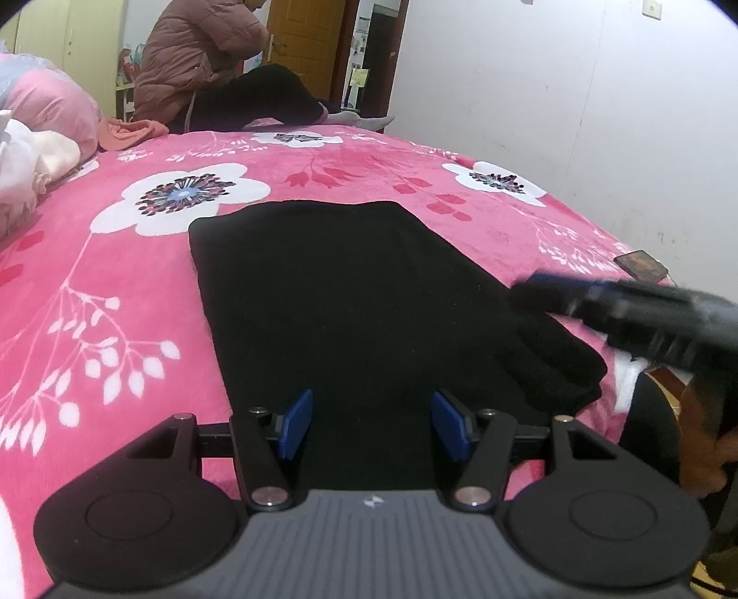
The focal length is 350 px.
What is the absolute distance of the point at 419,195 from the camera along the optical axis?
0.51 m

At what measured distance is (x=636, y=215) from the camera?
0.99 meters

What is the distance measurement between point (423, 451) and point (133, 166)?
0.67m

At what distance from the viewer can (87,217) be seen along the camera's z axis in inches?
12.69

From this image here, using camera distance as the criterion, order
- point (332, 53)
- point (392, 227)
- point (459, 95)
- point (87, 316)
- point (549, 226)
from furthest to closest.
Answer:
1. point (332, 53)
2. point (459, 95)
3. point (549, 226)
4. point (392, 227)
5. point (87, 316)

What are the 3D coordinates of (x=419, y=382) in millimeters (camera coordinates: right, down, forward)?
(26, 35, 185)

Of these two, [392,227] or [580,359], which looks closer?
[580,359]

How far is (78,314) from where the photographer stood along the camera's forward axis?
0.19 metres

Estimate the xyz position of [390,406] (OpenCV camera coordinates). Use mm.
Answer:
(10, 44, 170)

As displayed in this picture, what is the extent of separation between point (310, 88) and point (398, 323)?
8.465 feet

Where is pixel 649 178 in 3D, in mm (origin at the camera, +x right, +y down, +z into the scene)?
(1044, -524, 894)

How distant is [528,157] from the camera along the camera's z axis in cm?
129.2

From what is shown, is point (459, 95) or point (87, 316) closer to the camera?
point (87, 316)

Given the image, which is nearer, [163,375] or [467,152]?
[163,375]

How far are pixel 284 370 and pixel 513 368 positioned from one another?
0.447 feet

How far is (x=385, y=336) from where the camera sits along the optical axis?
208 mm

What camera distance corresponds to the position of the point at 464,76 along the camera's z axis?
136.9cm

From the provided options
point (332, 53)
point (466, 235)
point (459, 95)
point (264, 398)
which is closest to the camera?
point (264, 398)

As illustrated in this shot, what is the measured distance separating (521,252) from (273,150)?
50.6 centimetres

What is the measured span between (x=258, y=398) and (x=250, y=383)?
0.44 inches

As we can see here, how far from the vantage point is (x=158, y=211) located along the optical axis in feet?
1.14

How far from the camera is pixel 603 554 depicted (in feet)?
0.12

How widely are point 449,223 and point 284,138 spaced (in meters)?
0.52
